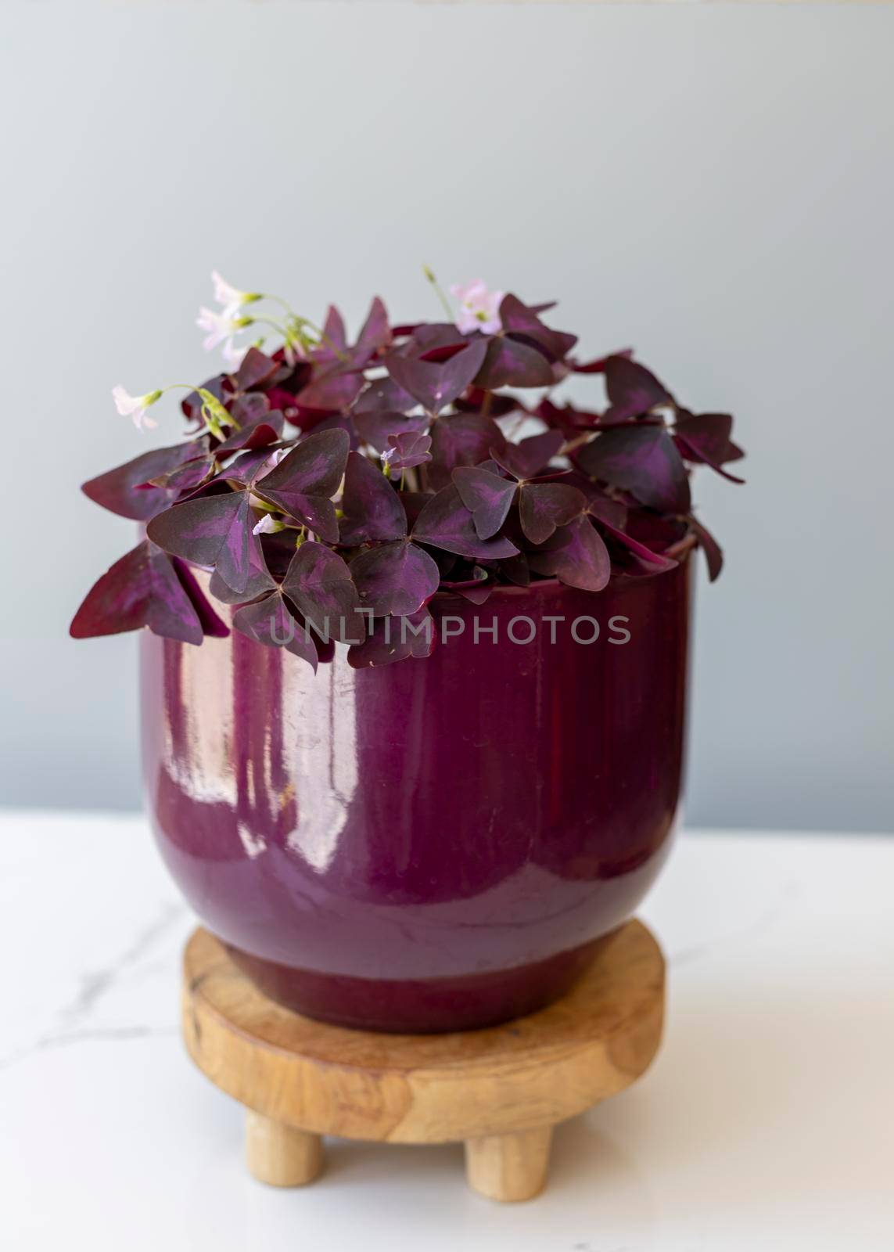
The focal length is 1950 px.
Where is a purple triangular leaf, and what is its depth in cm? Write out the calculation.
Location: (139, 600)
Endpoints: (81, 604), (188, 598)
Apparent size = √((188 - 81)² + (604 - 598)²) = 107 px
Physical size ≈ 3.2 cm
Distance = focal length × physical size / apparent size = 1950 × 3.2 / 107 = 58.3 cm
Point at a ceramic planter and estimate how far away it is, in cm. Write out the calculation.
Location: (427, 801)
Endpoints: (168, 865), (683, 734)
Apparent size = √((683 - 168)² + (865 - 734)²) = 531 px
Physical size ≈ 16.0 cm
Distance = focal length × physical size / apparent size = 1950 × 16.0 / 531 = 58.8 cm
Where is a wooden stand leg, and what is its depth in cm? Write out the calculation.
Location: (508, 1163)
Endpoints: (467, 1176), (548, 1152)
Apparent size = √((548 - 467)² + (1176 - 1152)²) = 84 px
Physical size ≈ 2.8 cm
Distance = focal length × physical size / apparent size = 1950 × 2.8 / 84 = 65.0 cm
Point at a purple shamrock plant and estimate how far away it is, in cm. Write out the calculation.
Location: (392, 477)
Endpoints: (97, 502), (727, 432)
Apparent size = √((727 - 97)² + (502 - 432)²) = 634 px
Physical size ≈ 19.1 cm
Distance = focal length × physical size / apparent size = 1950 × 19.1 / 634 = 58.7 cm
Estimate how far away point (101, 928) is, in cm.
82.6
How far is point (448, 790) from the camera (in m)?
0.571
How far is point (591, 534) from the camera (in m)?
0.565
